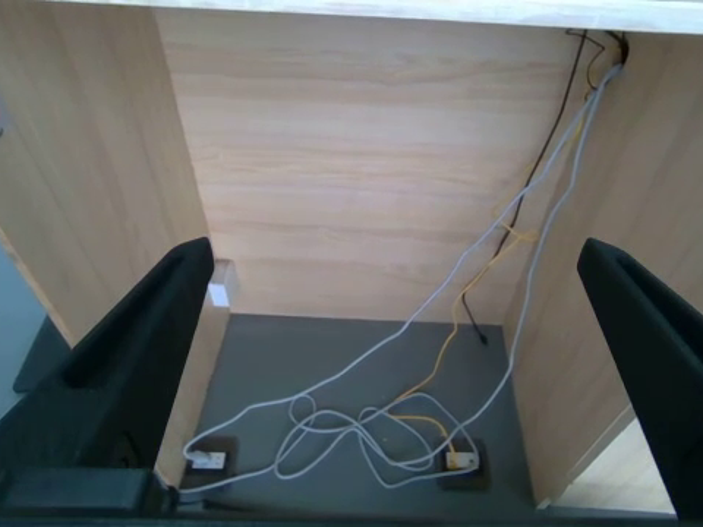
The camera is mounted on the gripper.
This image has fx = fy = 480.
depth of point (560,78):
82.1 cm
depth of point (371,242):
109.4 cm
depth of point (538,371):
101.9 cm
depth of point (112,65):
67.9 cm
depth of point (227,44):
81.4 cm
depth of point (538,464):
99.3 cm
